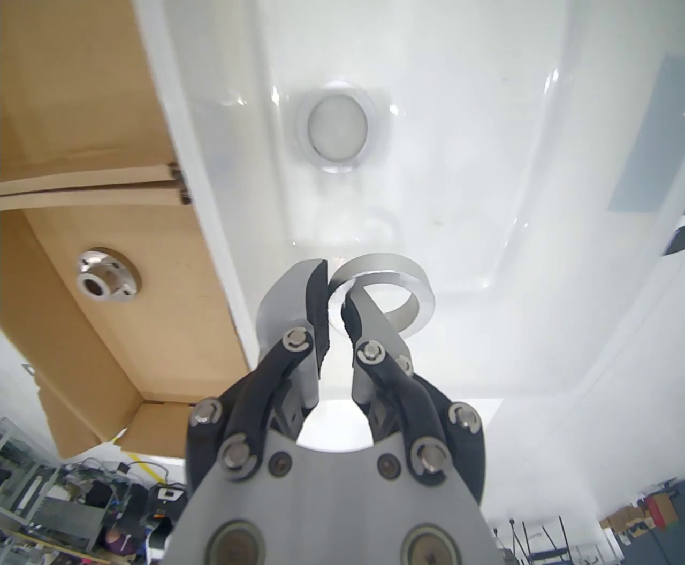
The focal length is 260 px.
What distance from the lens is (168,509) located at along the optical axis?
236.7cm

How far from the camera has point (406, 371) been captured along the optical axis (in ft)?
0.28

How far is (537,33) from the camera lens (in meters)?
0.13

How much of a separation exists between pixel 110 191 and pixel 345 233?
14.5 centimetres

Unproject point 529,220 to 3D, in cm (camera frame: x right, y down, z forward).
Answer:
(14.7, -4.9, 18.6)

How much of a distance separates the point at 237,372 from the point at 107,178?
0.24m

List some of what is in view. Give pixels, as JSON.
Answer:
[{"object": "metal ring", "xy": [383, 298]}]

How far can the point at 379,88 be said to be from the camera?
14.8cm

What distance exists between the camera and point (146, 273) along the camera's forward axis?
0.753 ft

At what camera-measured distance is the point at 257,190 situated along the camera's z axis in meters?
0.18

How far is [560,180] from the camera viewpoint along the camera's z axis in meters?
0.17

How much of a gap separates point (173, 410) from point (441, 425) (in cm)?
38.9

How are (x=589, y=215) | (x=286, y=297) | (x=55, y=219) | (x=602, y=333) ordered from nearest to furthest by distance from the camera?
(x=286, y=297)
(x=602, y=333)
(x=589, y=215)
(x=55, y=219)

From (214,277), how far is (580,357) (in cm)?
26.7

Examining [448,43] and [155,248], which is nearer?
[448,43]

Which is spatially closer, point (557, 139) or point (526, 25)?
point (526, 25)

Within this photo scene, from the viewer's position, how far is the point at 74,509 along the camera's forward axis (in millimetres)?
2389

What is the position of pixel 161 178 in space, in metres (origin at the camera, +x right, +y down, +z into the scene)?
(-0.081, -0.051, 0.117)
